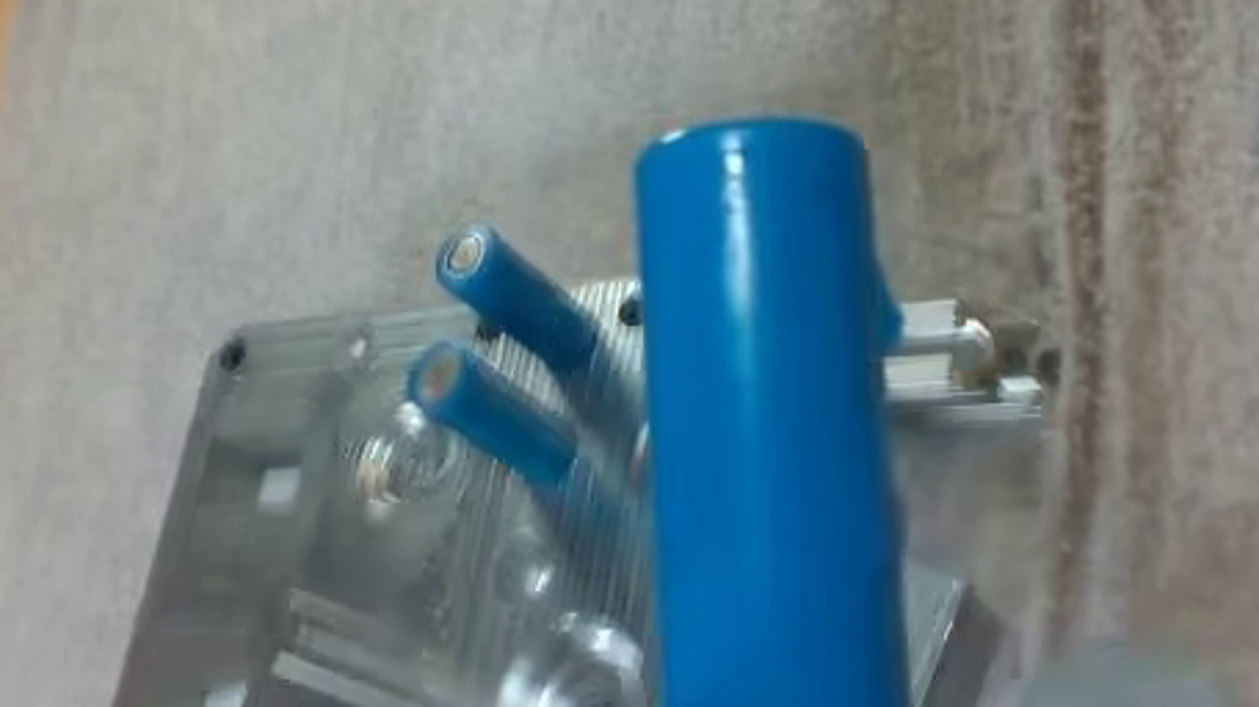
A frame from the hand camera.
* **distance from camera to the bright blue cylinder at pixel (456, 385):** 39 centimetres
